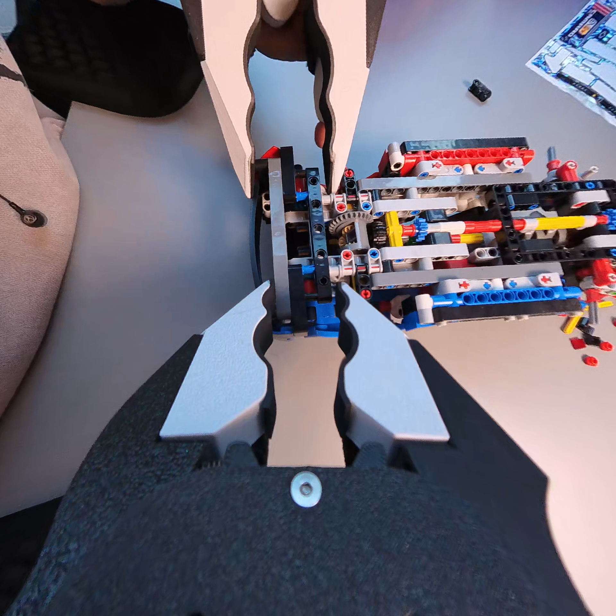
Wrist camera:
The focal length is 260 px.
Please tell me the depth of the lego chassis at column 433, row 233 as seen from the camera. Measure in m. approx. 0.16 m
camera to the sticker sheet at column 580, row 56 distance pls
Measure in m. approx. 0.28 m
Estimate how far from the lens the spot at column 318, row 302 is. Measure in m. approx. 0.15 m
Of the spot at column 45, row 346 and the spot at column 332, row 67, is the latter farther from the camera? no
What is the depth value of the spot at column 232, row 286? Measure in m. approx. 0.21 m
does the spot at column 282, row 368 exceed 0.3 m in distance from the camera no
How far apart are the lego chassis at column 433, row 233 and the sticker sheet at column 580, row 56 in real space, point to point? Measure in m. approx. 0.34 m
